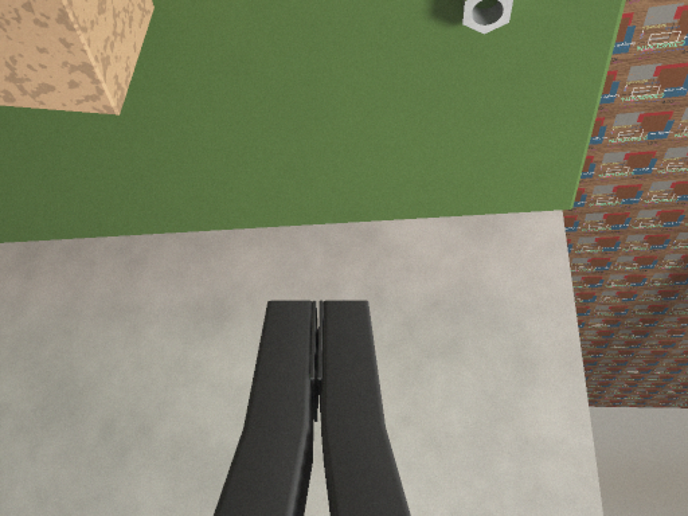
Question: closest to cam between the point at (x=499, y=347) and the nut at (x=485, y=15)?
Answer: The nut at (x=485, y=15)

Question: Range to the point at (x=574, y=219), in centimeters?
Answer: 182.4 centimeters

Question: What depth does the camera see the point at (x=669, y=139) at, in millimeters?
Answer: 1450 millimeters

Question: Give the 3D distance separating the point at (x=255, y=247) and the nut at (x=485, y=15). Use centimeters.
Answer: 29.4 centimeters

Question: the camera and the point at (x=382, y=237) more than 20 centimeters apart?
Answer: Yes

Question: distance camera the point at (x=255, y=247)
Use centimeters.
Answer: 45.4 centimeters

